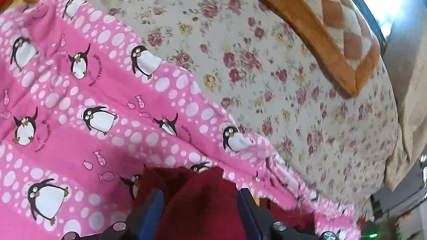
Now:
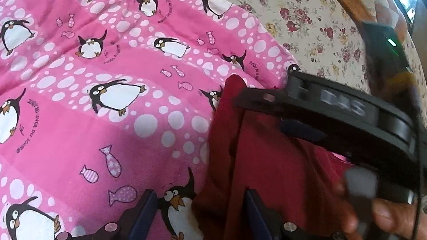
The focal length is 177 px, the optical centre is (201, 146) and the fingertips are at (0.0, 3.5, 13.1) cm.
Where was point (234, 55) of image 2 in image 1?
[165, 119]
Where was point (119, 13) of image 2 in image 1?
[48, 84]
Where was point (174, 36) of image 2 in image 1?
[103, 103]
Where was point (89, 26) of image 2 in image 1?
[23, 102]
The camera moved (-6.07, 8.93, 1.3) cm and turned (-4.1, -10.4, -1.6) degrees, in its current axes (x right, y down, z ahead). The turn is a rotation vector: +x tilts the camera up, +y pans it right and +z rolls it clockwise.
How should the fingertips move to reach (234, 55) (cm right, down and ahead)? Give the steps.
Same point in image 1: (165, 119)
Lens distortion: too large to triangulate
Estimated depth ≈ 26.7 cm
Right of the camera ≈ 5.5 cm
Down from the camera ≈ -15.4 cm
Offset = (right, down, depth) − fingertips = (5.5, -15.4, 26.7) − (0.0, 3.5, 13.1) = (5.5, -18.9, 13.6) cm
Would closing now pinch that exact spot? no
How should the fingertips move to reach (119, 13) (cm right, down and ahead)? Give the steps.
Same point in image 1: (48, 84)
Lens distortion: too large to triangulate
Estimated depth ≈ 18.7 cm
Right of the camera ≈ -12.2 cm
Down from the camera ≈ -19.9 cm
Offset = (right, down, depth) − fingertips = (-12.2, -19.9, 18.7) − (0.0, 3.5, 13.1) = (-12.2, -23.4, 5.6) cm
Would closing now pinch that exact spot? no
